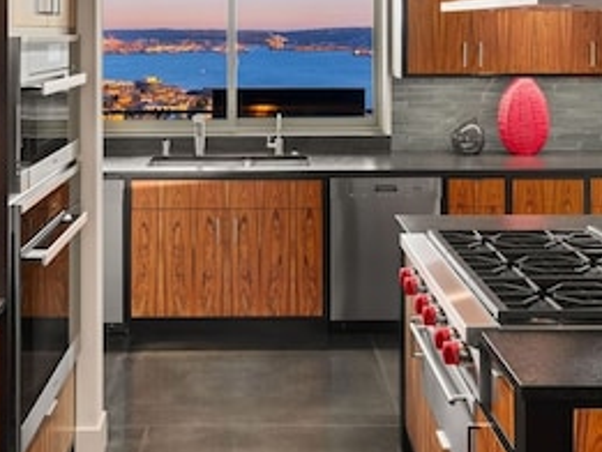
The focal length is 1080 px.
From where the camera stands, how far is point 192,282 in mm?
5673

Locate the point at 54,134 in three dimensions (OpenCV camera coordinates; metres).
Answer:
(-0.77, -0.29, 3.34)

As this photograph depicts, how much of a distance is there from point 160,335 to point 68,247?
2172mm

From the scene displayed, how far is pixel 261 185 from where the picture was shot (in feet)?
18.5

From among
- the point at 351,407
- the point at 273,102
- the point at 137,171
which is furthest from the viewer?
the point at 273,102

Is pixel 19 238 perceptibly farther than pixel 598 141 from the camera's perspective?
No

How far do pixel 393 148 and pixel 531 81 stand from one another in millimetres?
885

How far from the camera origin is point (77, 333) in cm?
384

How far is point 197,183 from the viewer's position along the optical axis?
5.61 metres

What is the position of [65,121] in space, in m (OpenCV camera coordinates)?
(-0.78, -0.35, 3.56)

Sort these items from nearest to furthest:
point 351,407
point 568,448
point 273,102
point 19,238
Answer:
point 568,448
point 19,238
point 351,407
point 273,102

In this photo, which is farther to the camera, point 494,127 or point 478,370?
point 494,127

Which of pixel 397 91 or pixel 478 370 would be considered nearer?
pixel 478 370

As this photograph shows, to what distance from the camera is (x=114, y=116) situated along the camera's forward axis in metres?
6.50

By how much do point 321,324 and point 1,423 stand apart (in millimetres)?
3028

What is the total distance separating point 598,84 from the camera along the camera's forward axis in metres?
6.41

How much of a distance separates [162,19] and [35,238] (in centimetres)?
370

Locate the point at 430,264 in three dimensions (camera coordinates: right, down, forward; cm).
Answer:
(37, 11, 311)

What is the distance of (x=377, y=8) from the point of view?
6.53 m

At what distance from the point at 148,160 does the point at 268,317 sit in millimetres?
1149

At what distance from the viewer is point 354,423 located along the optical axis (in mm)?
4464

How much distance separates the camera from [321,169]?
565 cm

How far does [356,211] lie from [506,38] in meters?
1.31
